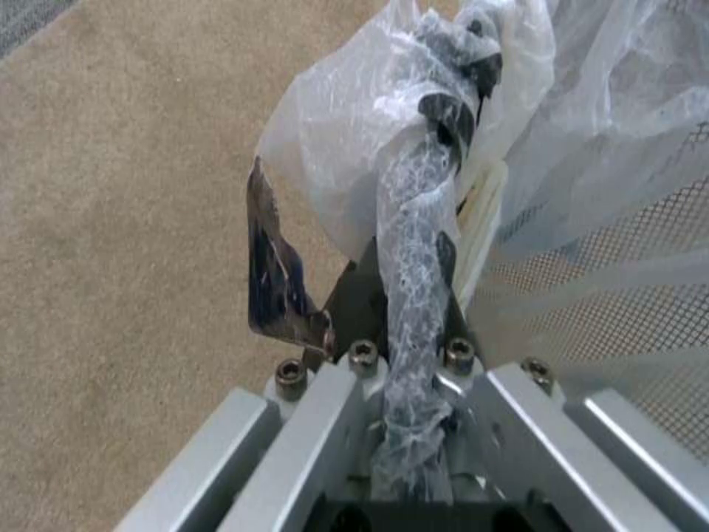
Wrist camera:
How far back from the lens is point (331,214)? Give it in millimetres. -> Approximately 149mm
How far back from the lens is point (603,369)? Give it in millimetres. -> Approximately 211mm
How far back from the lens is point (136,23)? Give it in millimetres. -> Approximately 481mm
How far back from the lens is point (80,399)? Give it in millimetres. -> Approximately 331mm
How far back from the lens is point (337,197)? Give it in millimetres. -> Approximately 144mm
